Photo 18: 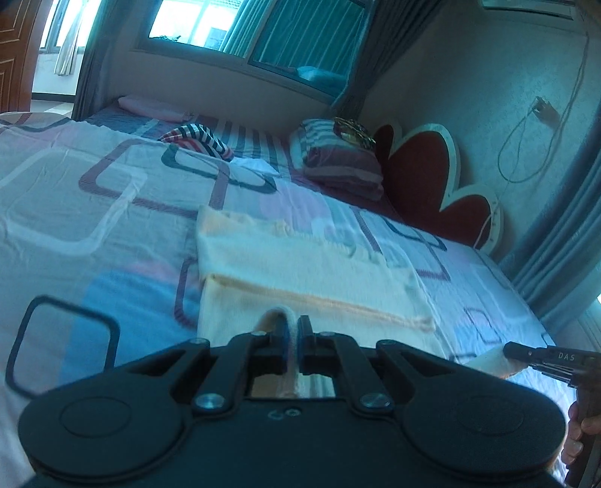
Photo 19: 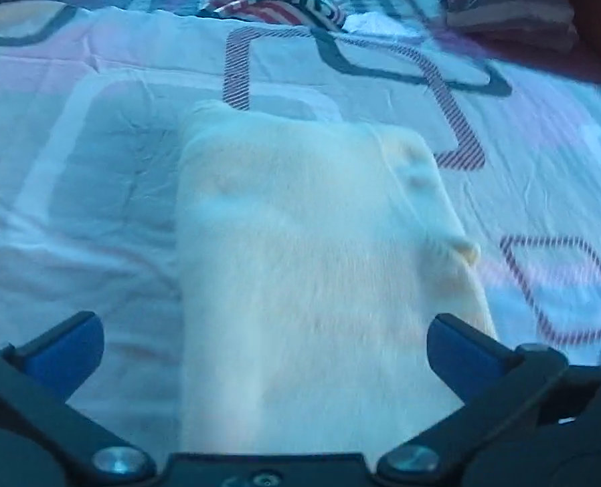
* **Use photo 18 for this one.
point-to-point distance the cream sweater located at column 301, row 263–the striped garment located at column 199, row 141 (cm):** 79
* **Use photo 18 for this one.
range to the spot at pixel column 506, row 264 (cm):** 88
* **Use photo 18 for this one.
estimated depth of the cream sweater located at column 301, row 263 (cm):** 40
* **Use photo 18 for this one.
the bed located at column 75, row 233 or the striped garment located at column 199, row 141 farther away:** striped garment
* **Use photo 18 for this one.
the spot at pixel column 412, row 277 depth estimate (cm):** 52
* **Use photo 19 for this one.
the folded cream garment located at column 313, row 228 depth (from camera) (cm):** 29
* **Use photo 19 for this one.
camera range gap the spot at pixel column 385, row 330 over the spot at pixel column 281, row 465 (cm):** 20
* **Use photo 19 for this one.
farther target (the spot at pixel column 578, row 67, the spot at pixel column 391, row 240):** spot at pixel column 578, row 67
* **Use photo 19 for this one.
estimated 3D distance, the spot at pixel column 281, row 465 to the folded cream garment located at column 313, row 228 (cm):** 23
